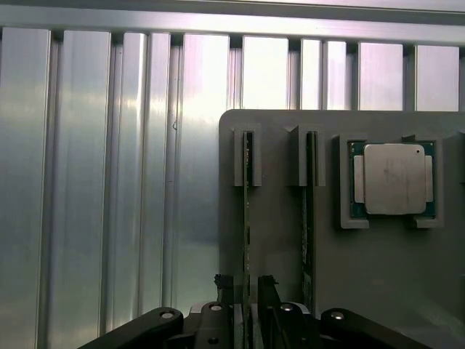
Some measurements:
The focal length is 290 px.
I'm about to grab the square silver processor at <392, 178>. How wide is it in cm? 3.7 cm
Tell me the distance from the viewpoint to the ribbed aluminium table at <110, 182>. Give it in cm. 18.8 cm
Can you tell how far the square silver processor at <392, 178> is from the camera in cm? 17.1 cm
